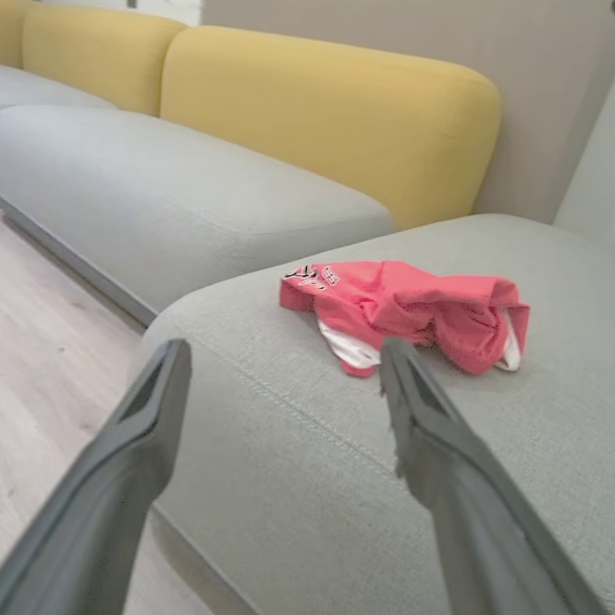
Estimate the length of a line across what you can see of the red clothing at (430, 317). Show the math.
True size ≈ 20.4 cm
Edges: (318, 320), (528, 315)
Apparent size = sqrt((528 - 318)^2 + (320 - 315)^2) = 210 px
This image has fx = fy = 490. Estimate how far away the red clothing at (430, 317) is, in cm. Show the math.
Distance from the camera = focal length * true size / apparent size = 490 * 20.4 / 210 = 47.6 cm
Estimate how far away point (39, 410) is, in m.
0.816
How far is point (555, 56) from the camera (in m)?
1.163
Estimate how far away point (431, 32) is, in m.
1.358
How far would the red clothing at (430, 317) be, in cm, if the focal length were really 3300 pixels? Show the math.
Distance from the camera = focal length * true size / apparent size = 3300 * 20.4 / 210 = 320.6 cm
